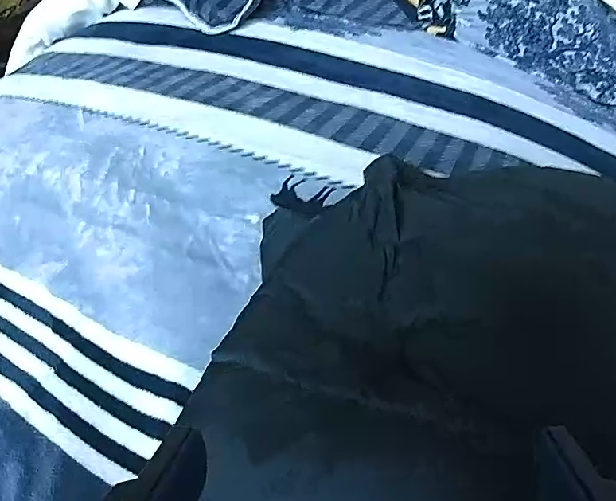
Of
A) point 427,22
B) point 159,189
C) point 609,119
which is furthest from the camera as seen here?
point 427,22

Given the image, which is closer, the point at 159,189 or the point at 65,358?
the point at 65,358

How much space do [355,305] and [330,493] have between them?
99mm

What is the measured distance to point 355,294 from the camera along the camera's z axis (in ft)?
0.857

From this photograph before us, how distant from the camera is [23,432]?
0.250m

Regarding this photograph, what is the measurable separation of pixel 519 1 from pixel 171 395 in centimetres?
88.5

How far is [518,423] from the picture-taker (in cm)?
20.6

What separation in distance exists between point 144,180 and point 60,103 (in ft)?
0.810

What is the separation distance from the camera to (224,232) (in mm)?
395

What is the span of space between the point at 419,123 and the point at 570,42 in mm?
450

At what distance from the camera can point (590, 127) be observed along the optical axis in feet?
2.256

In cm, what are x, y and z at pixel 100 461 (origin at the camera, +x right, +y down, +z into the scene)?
(-12.3, 11.7, 24.6)

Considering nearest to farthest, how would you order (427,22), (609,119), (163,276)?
1. (163,276)
2. (609,119)
3. (427,22)

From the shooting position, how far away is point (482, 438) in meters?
0.201

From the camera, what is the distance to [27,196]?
16.32 inches

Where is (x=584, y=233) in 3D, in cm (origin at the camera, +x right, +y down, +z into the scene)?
(18.5, -1.5, 29.3)

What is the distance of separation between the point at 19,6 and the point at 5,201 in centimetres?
134.6

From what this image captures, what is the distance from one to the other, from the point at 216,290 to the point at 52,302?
4.98 inches

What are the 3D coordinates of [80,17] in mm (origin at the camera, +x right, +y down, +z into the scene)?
(-477, -485, 854)

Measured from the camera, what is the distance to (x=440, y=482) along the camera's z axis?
0.189 metres

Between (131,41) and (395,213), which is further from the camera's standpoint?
(131,41)

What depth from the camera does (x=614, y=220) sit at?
303 millimetres

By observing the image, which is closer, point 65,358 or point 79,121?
point 65,358
